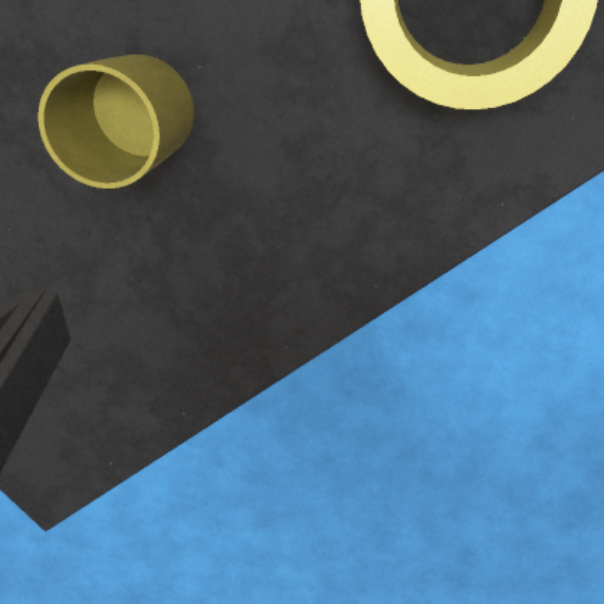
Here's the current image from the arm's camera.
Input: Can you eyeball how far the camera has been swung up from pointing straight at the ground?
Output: Approx. 27°.
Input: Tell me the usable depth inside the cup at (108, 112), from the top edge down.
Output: Approx. 54 millimeters.
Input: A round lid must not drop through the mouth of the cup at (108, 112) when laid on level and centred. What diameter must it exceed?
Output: Approx. 55 millimeters.
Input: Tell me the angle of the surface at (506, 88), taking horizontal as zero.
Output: Approx. 0°.
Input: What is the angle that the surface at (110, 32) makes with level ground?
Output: Approx. 0°.
